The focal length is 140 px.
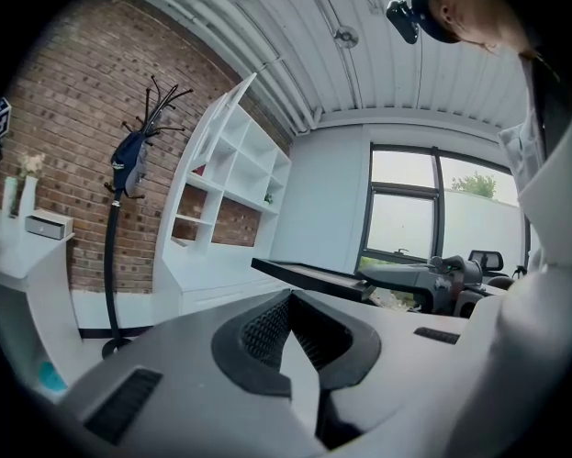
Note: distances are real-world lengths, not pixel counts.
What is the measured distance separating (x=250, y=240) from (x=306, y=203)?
856mm

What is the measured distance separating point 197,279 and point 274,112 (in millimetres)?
2158

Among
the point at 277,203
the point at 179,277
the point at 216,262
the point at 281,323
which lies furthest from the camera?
the point at 277,203

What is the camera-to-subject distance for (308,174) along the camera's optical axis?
5.980 ft

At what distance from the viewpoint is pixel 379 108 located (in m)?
1.34

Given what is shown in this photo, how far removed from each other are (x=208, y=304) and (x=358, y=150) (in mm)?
2187

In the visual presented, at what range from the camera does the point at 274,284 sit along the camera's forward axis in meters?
1.07

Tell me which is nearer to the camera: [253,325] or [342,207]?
[253,325]

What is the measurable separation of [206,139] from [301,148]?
1.64 m

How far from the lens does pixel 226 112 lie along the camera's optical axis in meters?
0.56

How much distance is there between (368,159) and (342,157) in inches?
13.34

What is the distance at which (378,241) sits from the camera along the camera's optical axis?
1.57m

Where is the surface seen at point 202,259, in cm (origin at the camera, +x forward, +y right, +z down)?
(88.1, -58.4, 21.4)

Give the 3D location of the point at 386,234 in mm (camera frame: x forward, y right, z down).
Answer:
(1535, 1290, 78)

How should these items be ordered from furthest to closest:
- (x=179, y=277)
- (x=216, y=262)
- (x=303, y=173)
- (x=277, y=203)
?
(x=303, y=173) → (x=277, y=203) → (x=216, y=262) → (x=179, y=277)

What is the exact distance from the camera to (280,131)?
5.946ft

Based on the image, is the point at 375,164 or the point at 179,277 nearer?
the point at 179,277

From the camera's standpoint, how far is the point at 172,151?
810 millimetres

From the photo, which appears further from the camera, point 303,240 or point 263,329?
point 303,240

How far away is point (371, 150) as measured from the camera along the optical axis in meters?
1.73

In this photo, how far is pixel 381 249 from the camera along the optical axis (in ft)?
5.06

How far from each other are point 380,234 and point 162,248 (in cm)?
217.3

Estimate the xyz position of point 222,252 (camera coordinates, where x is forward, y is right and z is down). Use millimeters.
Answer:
(1240, -598, 227)
